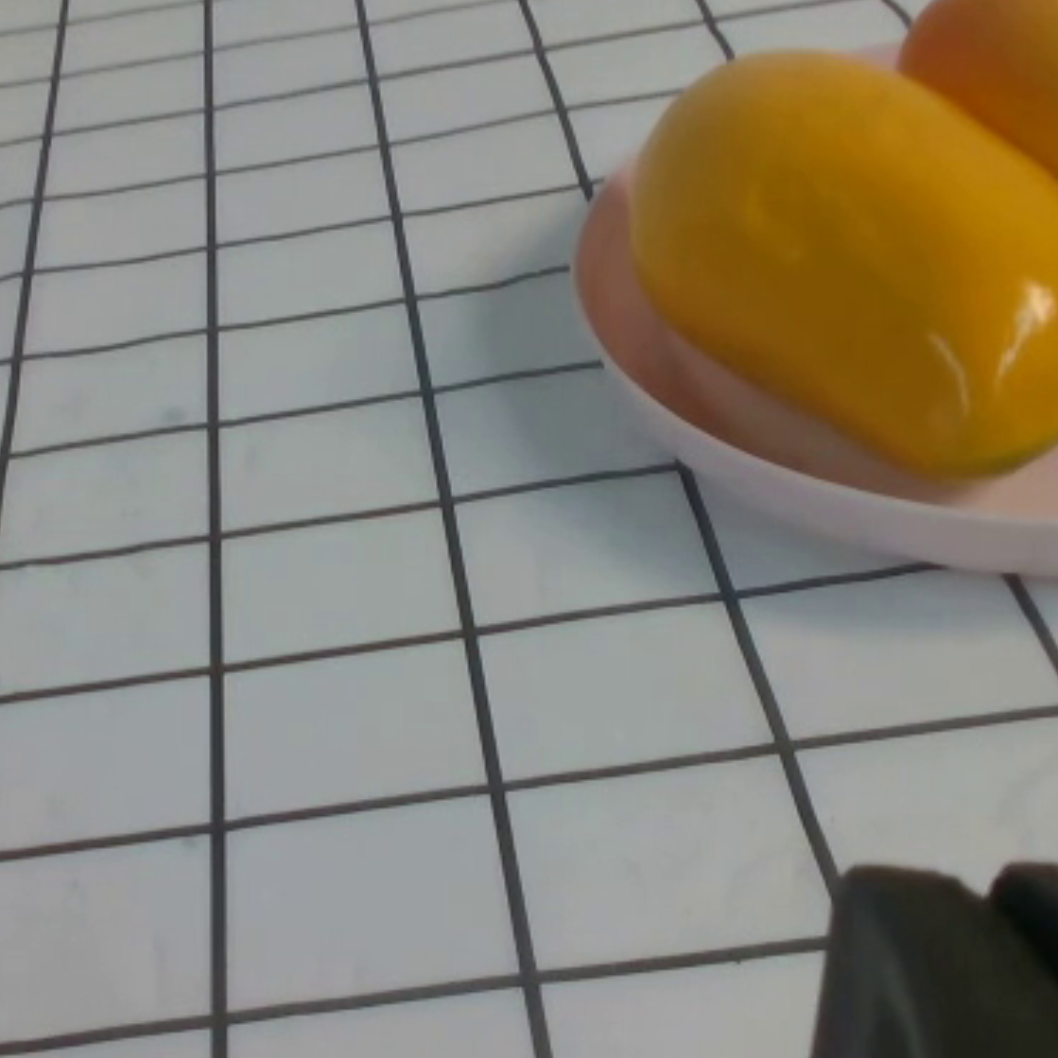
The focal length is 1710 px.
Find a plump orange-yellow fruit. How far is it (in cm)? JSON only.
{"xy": [838, 234], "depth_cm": 30.2}
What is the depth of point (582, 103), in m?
0.458
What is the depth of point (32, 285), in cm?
43.3
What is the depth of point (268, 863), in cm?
28.3
